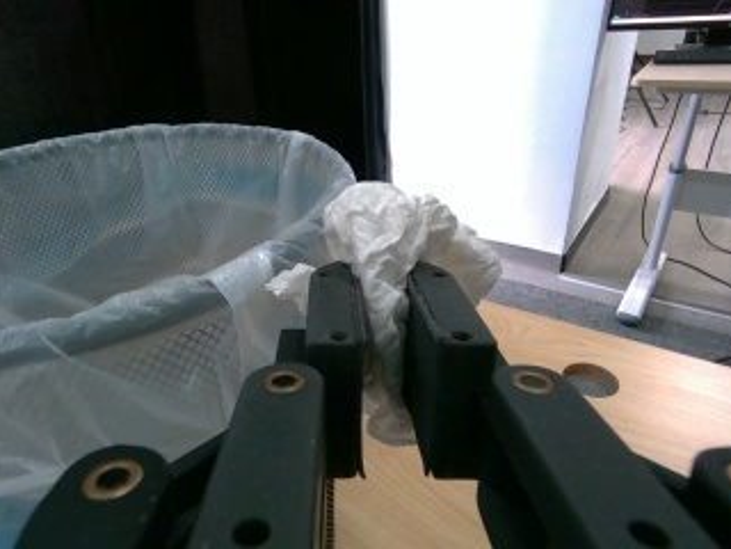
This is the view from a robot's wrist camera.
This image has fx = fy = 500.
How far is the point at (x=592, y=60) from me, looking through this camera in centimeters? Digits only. 149
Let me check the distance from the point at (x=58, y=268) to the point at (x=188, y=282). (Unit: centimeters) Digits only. 22
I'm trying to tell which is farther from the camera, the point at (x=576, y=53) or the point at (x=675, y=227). point at (x=675, y=227)
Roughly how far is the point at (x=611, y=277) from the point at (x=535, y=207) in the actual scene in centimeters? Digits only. 36
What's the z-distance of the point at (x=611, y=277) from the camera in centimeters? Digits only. 177
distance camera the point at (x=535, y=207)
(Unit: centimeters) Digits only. 178
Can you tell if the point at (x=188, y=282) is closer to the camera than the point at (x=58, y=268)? Yes
